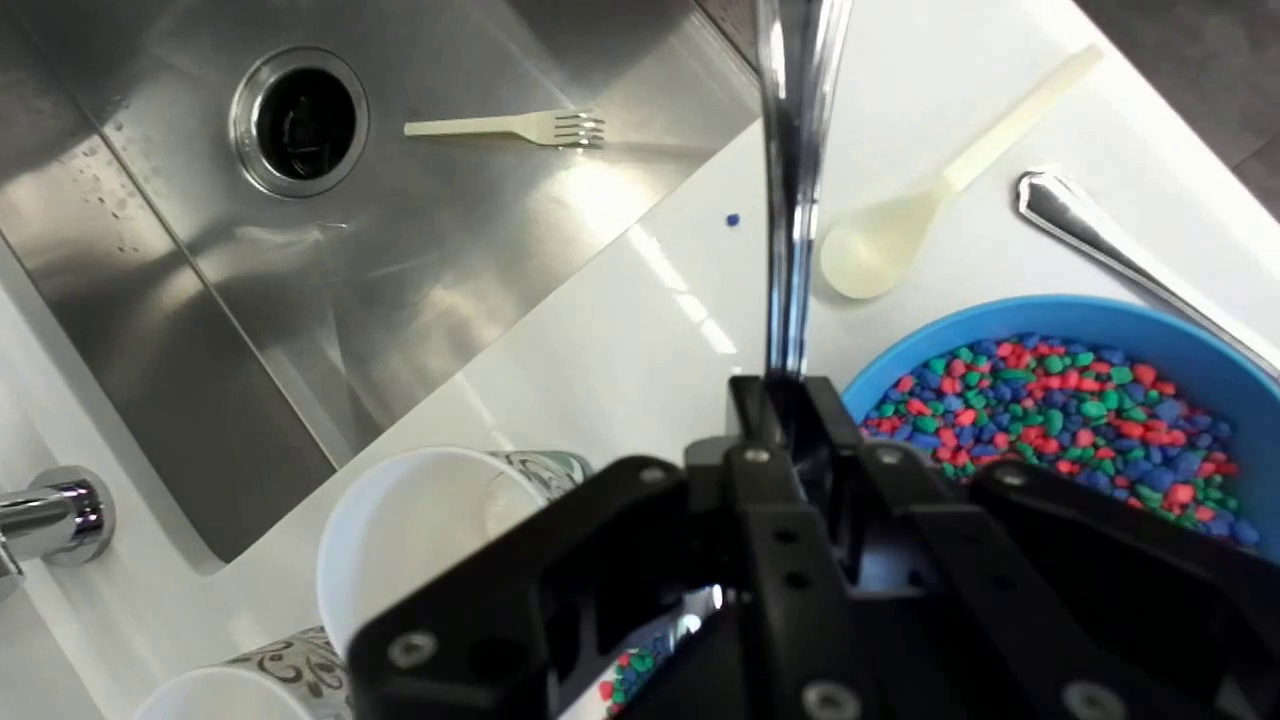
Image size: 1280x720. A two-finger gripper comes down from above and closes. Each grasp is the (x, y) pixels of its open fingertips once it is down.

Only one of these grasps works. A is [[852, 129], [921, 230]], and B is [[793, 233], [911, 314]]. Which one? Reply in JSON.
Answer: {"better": "B", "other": "finger_hits_object"}

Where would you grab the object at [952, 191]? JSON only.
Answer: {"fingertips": [[824, 175], [945, 302]]}

